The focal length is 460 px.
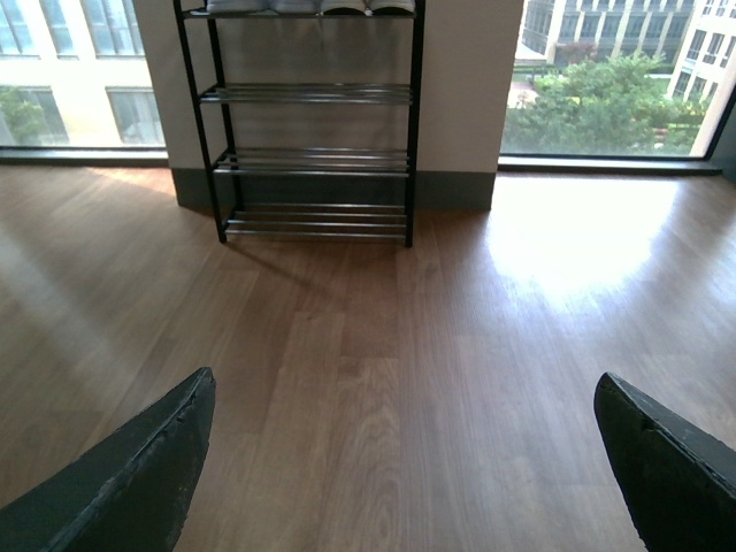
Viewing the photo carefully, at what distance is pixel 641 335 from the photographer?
2.880ft

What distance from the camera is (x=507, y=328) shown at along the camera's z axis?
0.895 metres

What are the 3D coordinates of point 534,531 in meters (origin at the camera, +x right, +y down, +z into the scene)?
(0.207, 0.313, 0.568)

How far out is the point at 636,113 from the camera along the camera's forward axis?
152.8 centimetres

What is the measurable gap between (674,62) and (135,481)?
185.5 cm

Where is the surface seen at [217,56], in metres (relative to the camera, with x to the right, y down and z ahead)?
(-0.377, -0.563, 1.138)

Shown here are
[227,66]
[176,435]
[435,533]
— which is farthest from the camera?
[227,66]

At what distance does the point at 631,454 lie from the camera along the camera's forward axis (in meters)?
0.085

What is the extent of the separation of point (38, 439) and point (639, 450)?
827mm

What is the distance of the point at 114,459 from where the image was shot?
0.227 ft

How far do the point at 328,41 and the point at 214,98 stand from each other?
1.040 ft

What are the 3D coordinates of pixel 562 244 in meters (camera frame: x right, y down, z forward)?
(0.509, -0.097, 1.196)

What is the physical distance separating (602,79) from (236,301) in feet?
4.470

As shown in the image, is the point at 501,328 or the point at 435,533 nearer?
the point at 435,533

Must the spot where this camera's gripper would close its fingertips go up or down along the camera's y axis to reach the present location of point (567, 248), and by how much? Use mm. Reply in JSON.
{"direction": "up", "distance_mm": 106}

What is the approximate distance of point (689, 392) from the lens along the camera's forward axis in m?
0.752

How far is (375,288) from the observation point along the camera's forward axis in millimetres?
1018

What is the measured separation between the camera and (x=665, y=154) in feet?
5.236

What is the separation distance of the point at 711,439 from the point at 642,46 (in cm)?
174.7

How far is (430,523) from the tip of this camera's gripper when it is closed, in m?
0.561

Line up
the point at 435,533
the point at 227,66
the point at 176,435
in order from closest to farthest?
the point at 176,435 < the point at 435,533 < the point at 227,66

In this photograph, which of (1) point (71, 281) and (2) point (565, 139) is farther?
(2) point (565, 139)

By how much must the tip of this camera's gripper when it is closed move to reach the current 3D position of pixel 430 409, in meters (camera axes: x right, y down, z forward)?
(0.091, 0.182, 0.628)

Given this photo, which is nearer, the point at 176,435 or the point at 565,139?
the point at 176,435

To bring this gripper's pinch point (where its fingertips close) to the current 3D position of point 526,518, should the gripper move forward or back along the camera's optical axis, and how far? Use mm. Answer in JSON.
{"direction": "forward", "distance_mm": 483}

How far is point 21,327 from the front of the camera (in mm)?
891

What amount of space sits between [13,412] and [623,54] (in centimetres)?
181.1
